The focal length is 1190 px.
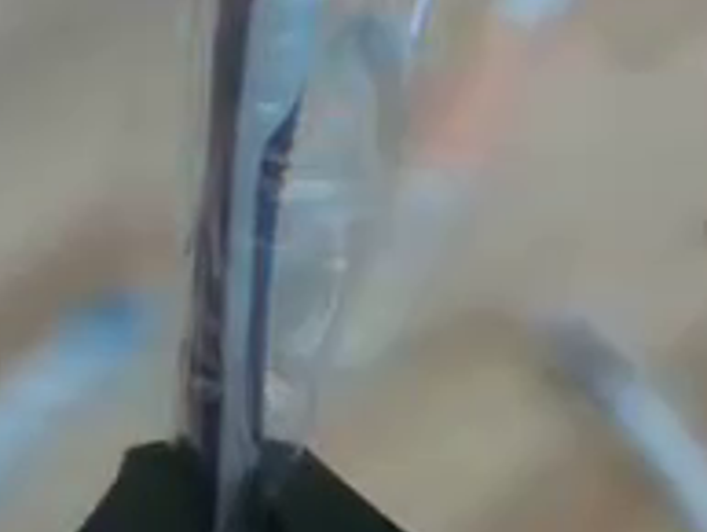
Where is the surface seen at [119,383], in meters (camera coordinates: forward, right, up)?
(0.290, -0.058, -0.029)

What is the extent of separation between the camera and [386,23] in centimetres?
34.8

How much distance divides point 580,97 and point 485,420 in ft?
0.343

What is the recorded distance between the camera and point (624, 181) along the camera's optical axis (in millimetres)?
375

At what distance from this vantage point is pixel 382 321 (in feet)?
1.076

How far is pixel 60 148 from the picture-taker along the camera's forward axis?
294mm

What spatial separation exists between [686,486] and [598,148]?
101mm

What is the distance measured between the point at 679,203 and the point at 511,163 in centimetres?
5.9

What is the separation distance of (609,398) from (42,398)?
165mm

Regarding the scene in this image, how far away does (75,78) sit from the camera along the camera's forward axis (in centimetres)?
30.0

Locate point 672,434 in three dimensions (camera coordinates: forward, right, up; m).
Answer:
(0.365, 0.090, -0.049)

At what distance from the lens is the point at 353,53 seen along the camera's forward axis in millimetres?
340

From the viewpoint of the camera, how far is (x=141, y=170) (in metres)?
0.304

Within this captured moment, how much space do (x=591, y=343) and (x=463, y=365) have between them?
0.043 m

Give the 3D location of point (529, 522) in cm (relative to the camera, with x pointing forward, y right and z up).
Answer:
(33.7, 4.6, -7.0)

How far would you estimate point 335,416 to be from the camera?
31.6 centimetres

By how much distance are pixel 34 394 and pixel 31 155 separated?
6.0 centimetres

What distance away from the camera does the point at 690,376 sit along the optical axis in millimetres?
372
